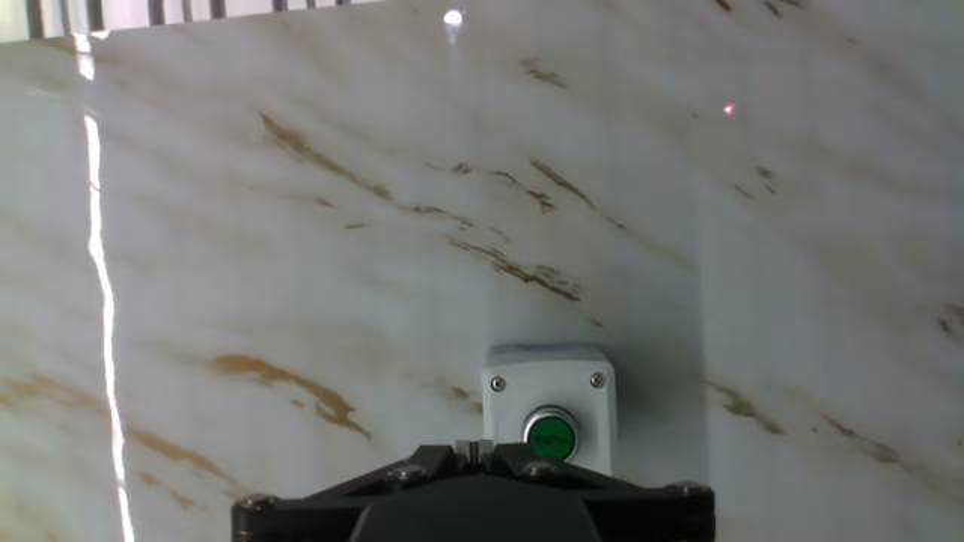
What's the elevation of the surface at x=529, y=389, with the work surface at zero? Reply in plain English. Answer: The surface at x=529, y=389 is 2.6 inches above the work surface.
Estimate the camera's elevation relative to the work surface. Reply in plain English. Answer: The lens's height over the work surface is 16.4 inches.
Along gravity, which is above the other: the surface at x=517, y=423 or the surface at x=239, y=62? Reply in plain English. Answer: Of the surface at x=517, y=423 and the surface at x=239, y=62, the surface at x=517, y=423 is higher.
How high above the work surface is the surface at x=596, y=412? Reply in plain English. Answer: Relative to the work surface, the height of the surface at x=596, y=412 is 2.7 inches.
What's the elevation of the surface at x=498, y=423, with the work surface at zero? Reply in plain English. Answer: The surface at x=498, y=423 is 2.7 inches above the work surface.
